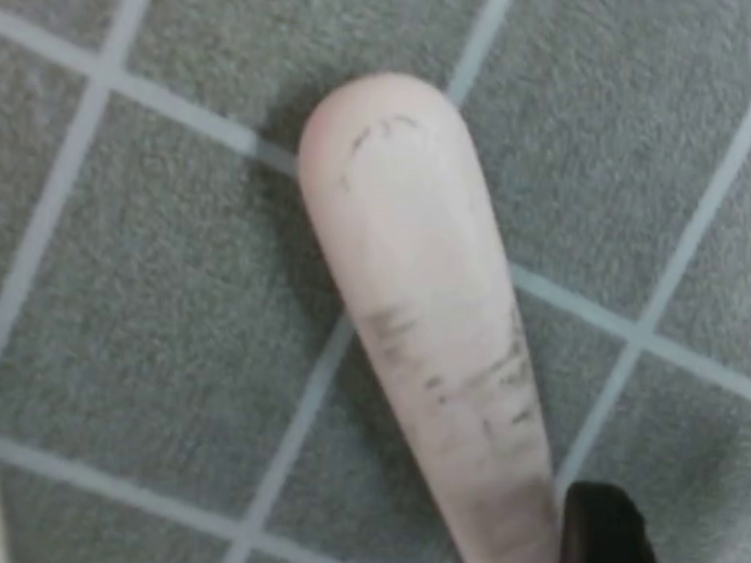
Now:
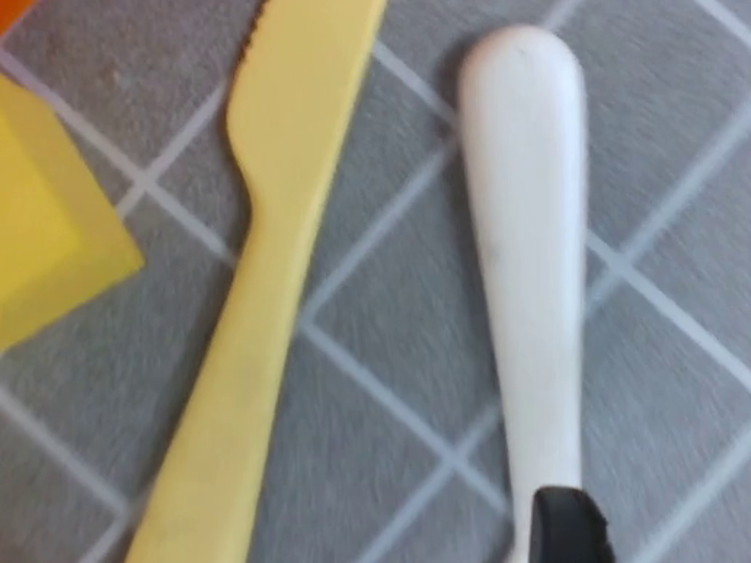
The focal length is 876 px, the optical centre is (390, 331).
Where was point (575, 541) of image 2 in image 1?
on the gripper
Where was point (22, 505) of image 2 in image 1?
out of view
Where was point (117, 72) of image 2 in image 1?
out of view
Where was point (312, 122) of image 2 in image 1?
out of view
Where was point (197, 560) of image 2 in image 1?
out of view
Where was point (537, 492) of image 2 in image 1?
on the gripper
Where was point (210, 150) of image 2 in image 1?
out of view
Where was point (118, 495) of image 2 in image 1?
out of view
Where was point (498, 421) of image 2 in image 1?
out of view
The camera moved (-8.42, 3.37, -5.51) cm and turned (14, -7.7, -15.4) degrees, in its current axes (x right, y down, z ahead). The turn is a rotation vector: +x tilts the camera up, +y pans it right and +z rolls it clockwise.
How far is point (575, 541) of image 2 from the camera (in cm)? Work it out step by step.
Same point in image 1: it moves with the camera, so can't triangulate
Depth ≈ 9.3 cm
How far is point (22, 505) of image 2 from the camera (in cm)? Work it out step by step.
Same point in image 1: out of view, so can't triangulate
Depth ≈ 16.9 cm
